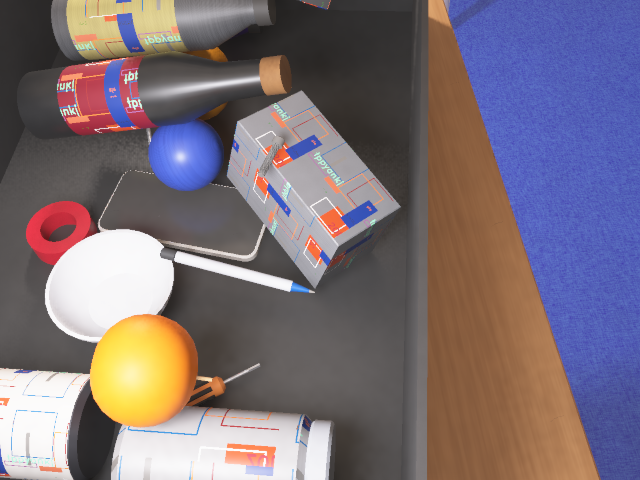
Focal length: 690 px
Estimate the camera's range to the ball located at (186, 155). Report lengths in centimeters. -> 58.6 cm
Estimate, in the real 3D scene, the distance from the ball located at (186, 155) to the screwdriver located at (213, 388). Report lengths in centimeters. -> 19.8 cm
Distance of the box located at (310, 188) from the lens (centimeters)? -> 51.8 cm
